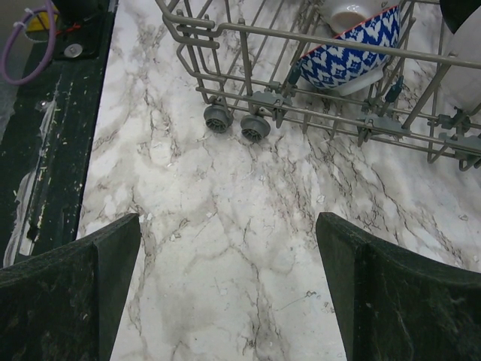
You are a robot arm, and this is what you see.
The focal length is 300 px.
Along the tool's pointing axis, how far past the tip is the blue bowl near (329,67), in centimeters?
18.8
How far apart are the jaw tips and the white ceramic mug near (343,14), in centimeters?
31.5
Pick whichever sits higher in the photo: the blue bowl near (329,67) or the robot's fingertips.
the blue bowl near (329,67)
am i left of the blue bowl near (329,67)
yes
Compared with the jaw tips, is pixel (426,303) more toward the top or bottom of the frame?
bottom
